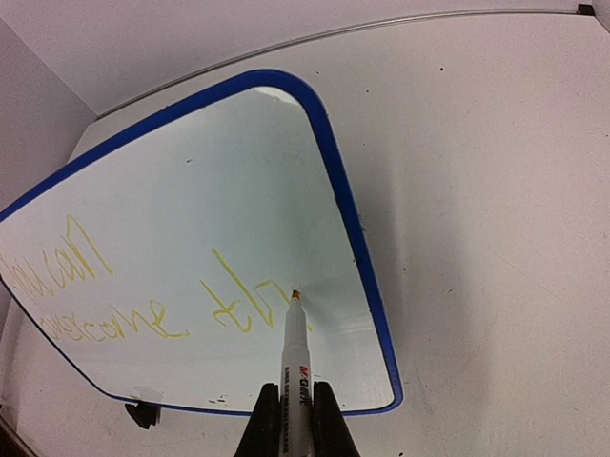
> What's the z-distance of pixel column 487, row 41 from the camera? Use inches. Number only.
14
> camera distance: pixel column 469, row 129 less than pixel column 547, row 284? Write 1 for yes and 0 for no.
0
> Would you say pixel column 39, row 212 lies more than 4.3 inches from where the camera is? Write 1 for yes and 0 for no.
1
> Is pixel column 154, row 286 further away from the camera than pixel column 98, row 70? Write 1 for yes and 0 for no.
0
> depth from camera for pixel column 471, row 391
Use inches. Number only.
8
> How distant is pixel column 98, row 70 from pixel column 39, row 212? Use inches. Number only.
27
